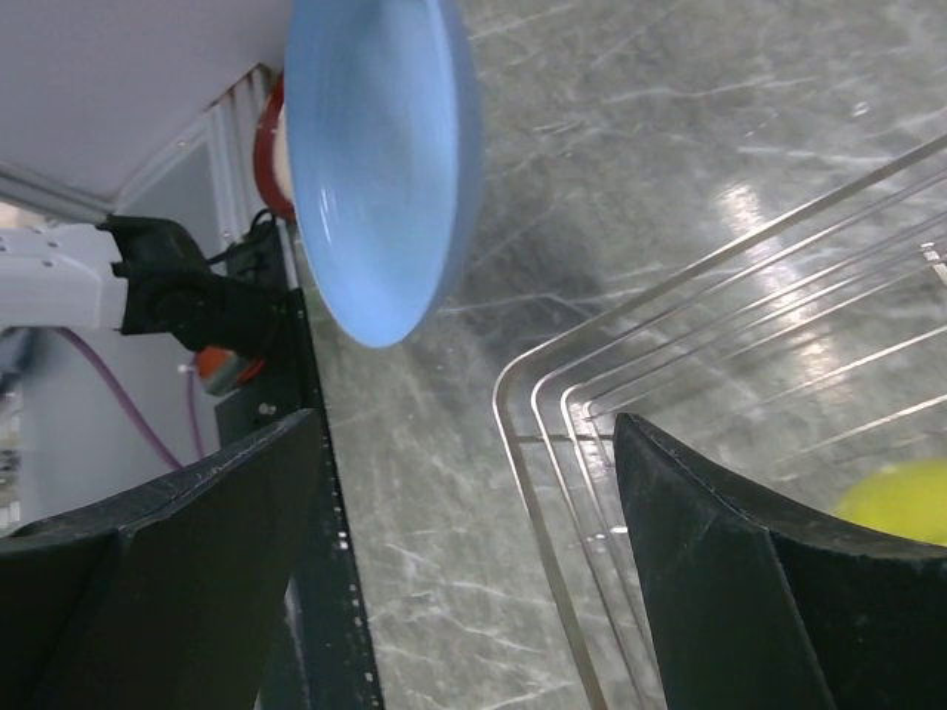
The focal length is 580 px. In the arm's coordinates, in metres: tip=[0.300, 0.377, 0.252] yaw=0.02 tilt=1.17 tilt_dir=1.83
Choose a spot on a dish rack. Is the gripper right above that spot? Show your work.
Dish rack: at (787, 354)
Going straight down, the gripper lands at: (670, 462)
Error right in the image ≈ 0.070 m
Error up in the image ≈ 0.059 m
Image right, in the arm's axes = (cos(yaw), sin(yaw)) = (cos(0.02), sin(0.02)) = (1.000, 0.020)
Image up, in the arm's axes = (-sin(yaw), cos(yaw)) = (-0.020, 1.000)
Move = error right × image right + error up × image up = 0.070 × (1.000, 0.020) + 0.059 × (-0.020, 1.000) = (0.069, 0.060) m
Target = tip + move = (0.300, 0.377) + (0.069, 0.060) = (0.369, 0.437) m
Distance to move = √(0.069² + 0.060²) = 0.091 m
Lined up (within 0.02 m)? 0.091 ≥ 0.02, so no
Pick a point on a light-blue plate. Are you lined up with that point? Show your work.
Light-blue plate: at (382, 95)
Going straight down, the gripper lands at: (670, 462)
Error right in the image ≈ -0.094 m
Error up in the image ≈ 0.179 m
Image right, in the arm's axes = (cos(yaw), sin(yaw)) = (cos(0.02), sin(0.02)) = (1.000, 0.020)
Image up, in the arm's axes = (-sin(yaw), cos(yaw)) = (-0.020, 1.000)
Move = error right × image right + error up × image up = -0.094 × (1.000, 0.020) + 0.179 × (-0.020, 1.000) = (-0.098, 0.177) m
Target = tip + move = (0.300, 0.377) + (-0.098, 0.177) = (0.202, 0.554) m
Distance to move = √((-0.098)² + 0.177²) = 0.202 m
Lined up (within 0.02 m)? 0.202 ≥ 0.02, so no
